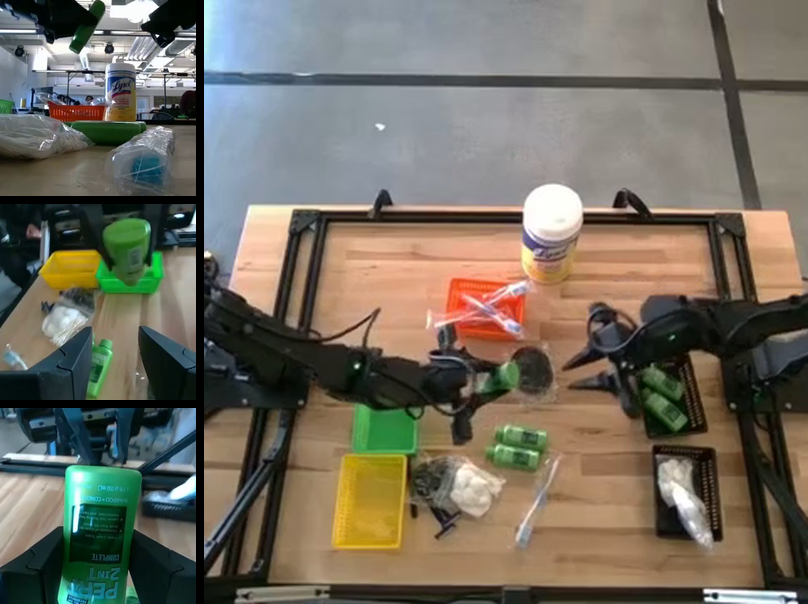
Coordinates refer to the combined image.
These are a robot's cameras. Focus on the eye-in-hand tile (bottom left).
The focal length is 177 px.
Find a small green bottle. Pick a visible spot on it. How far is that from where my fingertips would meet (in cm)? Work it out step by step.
Where the fingertips would meet: pixel (94, 538), depth ≈ 11.0 cm
Small green bottle: pixel (101, 528), depth ≈ 8.5 cm
Forward = object depth − fingertip depth = 8.5 − 11.0 = -2.5 cm
Right of the fingertips ≈ 0.1 cm
Down from the fingertips ≈ -0.9 cm
Total distance = √(forward² + right² + down²) = √((-2.5)² + 0.1² + (-0.9)²) = 2.7 cm
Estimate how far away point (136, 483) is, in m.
0.085
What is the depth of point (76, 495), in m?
0.086
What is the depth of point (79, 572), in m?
0.089
